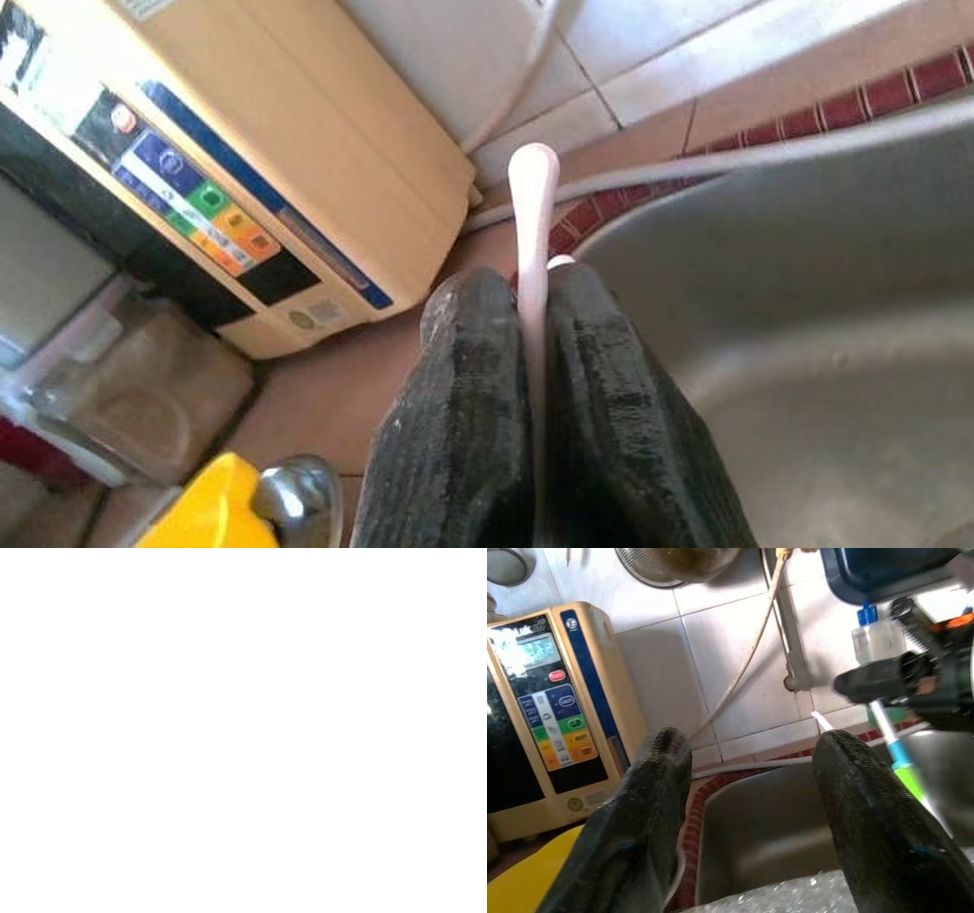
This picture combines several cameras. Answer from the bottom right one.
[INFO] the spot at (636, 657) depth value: 55 cm
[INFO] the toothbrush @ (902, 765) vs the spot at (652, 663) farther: the spot at (652, 663)
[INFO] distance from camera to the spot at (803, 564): 54 cm
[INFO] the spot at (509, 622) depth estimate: 37 cm
